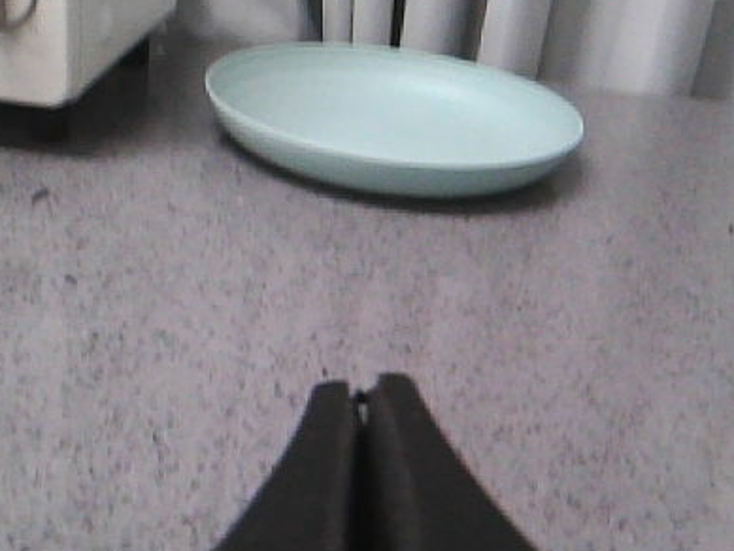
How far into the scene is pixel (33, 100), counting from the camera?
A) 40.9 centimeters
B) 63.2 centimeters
A
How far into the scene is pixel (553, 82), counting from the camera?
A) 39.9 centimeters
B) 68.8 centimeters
B
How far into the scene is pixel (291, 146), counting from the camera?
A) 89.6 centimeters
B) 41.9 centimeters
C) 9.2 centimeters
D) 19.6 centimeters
B
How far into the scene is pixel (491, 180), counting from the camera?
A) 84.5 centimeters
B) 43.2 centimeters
B
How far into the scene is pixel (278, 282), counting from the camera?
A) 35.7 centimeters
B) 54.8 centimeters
A
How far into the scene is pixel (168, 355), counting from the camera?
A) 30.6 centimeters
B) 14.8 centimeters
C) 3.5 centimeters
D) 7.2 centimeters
A
